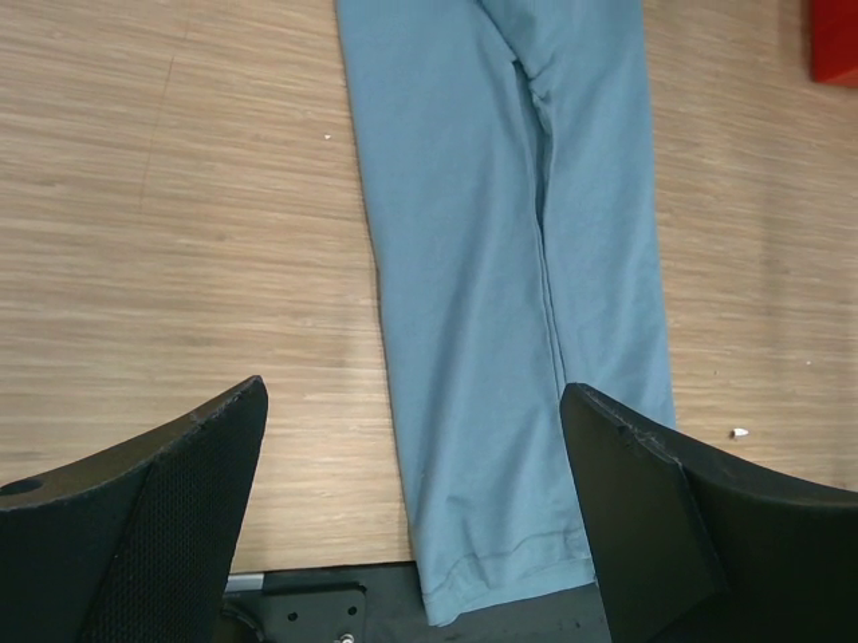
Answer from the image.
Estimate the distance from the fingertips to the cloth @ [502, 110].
The straight-line distance between the gripper tips and the cloth is 0.314 m.

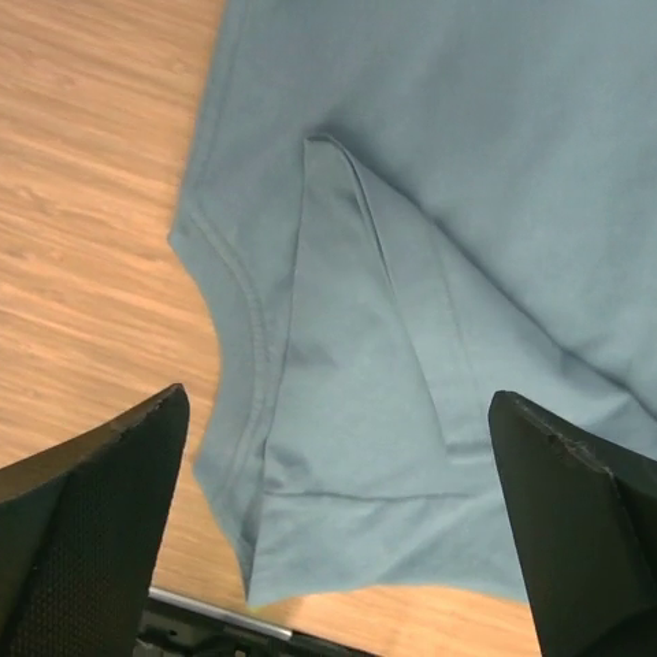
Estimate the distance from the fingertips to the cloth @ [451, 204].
The straight-line distance between the gripper tips and the cloth is 0.127 m.

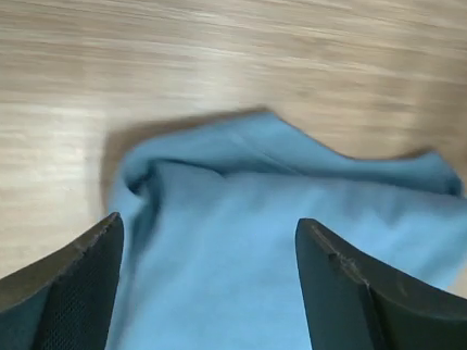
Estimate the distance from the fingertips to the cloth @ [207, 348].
The straight-line distance between the gripper tips and the cloth @ [207, 348] is 0.146 m.

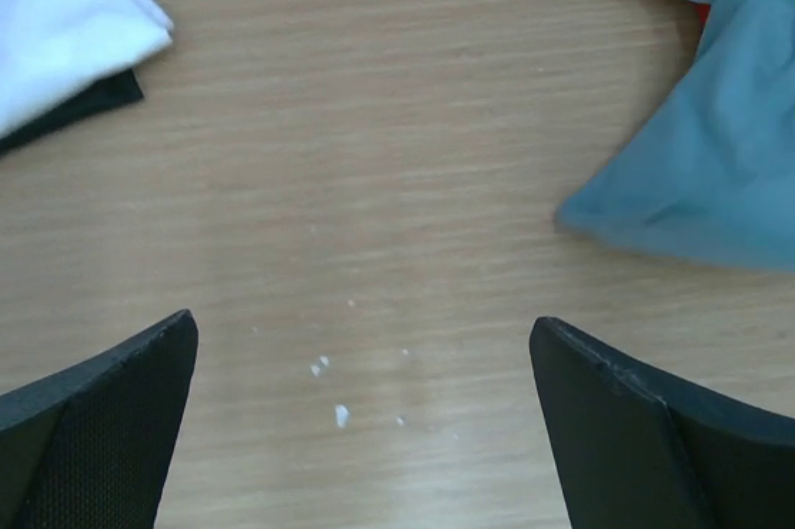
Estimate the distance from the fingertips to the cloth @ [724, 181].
The straight-line distance between the gripper tips and the cloth @ [724, 181] is 0.355 m.

